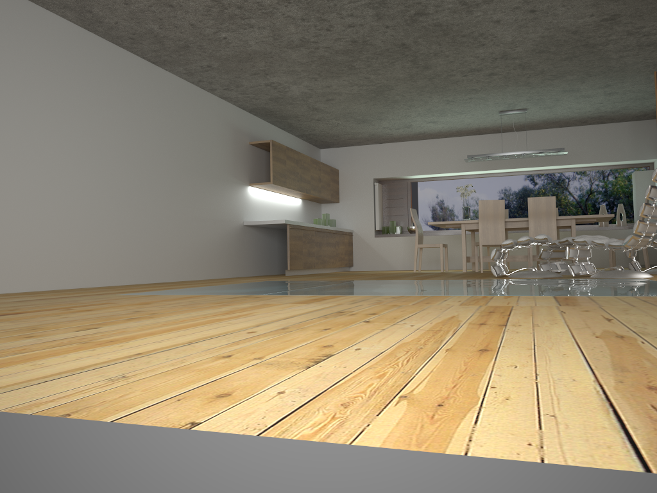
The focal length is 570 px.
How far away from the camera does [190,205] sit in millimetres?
6987

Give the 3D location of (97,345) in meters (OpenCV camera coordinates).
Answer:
(-0.60, 0.30, 1.49)

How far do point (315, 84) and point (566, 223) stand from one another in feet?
12.9

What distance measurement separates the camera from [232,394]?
0.90m

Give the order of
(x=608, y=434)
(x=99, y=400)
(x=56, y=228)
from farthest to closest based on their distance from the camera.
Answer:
(x=56, y=228), (x=99, y=400), (x=608, y=434)

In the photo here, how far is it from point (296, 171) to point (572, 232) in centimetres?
423

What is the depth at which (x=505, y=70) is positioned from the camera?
6846mm

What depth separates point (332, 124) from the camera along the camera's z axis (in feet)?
30.7

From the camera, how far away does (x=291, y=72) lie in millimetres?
6770

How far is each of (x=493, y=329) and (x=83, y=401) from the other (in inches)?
45.5

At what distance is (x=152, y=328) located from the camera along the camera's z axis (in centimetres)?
183

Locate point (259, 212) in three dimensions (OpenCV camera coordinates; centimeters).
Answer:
(-106, -26, 875)

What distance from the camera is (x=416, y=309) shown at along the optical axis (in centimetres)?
235

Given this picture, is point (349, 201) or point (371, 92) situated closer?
point (371, 92)

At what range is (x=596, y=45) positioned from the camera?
607cm

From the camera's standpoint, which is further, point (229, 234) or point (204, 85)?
point (229, 234)

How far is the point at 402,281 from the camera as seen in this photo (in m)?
5.36

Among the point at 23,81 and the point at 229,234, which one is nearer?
the point at 23,81

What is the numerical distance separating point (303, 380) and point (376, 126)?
886 cm

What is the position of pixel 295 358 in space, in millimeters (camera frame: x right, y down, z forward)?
(-71, 278, 1224)

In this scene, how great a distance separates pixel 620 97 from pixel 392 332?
25.8 feet

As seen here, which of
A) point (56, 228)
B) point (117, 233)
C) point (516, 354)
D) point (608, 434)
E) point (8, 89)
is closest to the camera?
point (608, 434)

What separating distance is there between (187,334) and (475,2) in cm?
438
